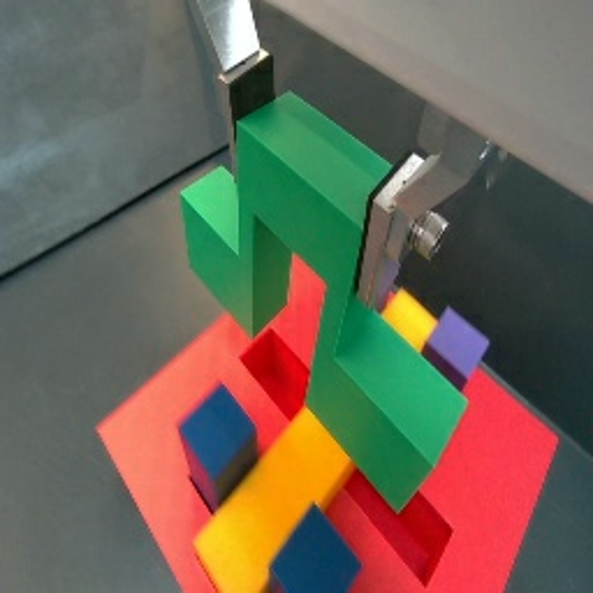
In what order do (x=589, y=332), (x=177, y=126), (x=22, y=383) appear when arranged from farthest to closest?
(x=177, y=126) → (x=22, y=383) → (x=589, y=332)

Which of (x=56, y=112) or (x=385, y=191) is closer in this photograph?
(x=385, y=191)

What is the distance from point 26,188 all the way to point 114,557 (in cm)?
30.3

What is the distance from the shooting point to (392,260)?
107mm

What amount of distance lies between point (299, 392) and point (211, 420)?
12.4 centimetres

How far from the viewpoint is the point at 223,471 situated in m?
0.182

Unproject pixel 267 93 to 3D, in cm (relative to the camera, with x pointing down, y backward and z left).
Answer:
(-5.9, -14.1, 0.9)

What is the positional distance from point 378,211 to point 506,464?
0.711ft

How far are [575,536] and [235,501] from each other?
0.882ft

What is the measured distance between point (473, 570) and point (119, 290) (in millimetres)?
351

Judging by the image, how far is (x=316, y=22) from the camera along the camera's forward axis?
81 millimetres

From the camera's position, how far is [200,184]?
0.199 meters

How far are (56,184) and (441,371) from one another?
16.25 inches

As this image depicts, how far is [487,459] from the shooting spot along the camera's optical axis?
246 millimetres

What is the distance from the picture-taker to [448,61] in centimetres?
6.3

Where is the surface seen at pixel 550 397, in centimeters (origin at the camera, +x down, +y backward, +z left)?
(6.8, -32.0, -23.3)

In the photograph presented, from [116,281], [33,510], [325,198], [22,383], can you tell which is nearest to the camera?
[325,198]

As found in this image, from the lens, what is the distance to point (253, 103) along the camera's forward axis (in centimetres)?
13.8

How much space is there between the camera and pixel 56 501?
0.878ft

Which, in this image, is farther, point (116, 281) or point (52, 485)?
point (116, 281)

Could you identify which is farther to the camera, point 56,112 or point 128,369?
point 56,112

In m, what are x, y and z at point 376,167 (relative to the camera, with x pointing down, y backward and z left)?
(-0.034, -0.127, -0.030)

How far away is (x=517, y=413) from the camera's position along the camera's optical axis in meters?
0.266
